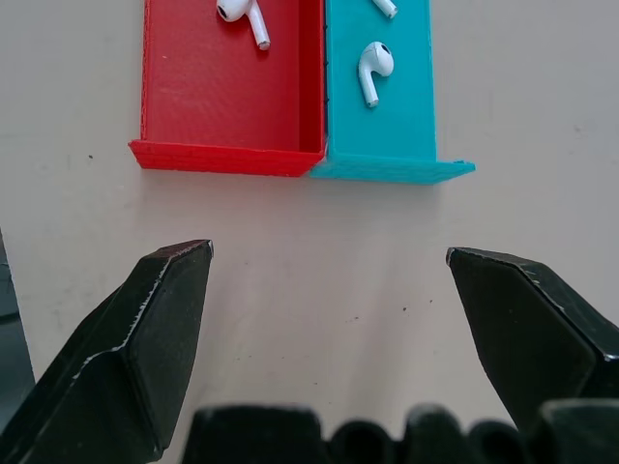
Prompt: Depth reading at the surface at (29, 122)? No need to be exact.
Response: 148 mm

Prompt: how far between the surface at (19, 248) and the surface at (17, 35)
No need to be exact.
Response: 85 mm

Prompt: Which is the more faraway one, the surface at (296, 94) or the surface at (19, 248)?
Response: the surface at (296, 94)

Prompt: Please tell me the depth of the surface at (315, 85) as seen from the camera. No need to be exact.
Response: 164 mm

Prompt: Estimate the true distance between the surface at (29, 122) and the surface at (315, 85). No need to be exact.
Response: 115 mm

